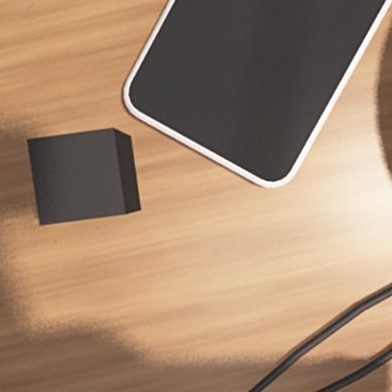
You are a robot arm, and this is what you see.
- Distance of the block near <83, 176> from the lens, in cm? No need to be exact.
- Roughly 18 centimetres from the viewpoint.
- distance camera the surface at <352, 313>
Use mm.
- Close to 194 millimetres.
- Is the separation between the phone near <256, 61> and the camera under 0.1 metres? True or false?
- false
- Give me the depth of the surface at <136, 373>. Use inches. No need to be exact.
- 8 inches.
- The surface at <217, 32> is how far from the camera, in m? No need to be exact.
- That's 0.19 metres.
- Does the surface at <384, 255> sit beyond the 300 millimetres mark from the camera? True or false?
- false
